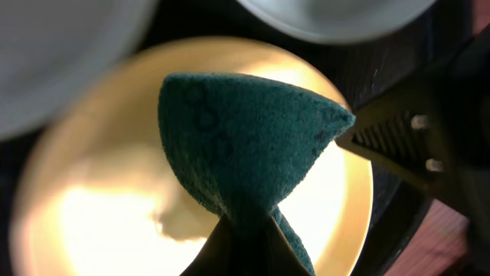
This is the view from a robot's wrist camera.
1. Looking at the dark green sponge, how wide is it? Round it. Say it as you would aloud.
six centimetres
